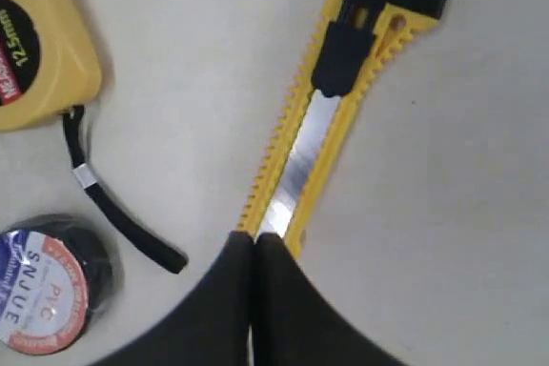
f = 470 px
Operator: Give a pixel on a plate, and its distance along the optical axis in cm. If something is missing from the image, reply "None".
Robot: None
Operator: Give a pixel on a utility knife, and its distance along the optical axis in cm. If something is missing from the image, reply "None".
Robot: 339,101, 16.7 centimeters
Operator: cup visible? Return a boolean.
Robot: False
